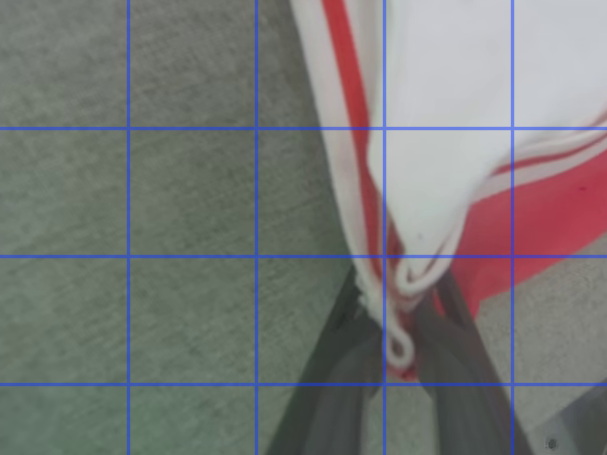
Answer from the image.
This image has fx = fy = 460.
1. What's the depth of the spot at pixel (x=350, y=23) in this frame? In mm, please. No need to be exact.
~88mm
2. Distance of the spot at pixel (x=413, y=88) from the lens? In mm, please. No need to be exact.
~89mm
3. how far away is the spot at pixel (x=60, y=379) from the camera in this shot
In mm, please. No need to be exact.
~100mm
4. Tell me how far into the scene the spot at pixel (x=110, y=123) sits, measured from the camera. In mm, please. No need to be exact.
~90mm
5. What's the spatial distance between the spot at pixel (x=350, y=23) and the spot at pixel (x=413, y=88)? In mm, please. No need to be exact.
~17mm
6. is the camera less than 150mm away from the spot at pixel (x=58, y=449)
Yes
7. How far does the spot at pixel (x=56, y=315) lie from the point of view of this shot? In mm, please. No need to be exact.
~97mm
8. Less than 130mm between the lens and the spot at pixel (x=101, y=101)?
Yes
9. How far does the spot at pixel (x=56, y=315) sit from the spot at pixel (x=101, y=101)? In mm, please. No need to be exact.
~40mm
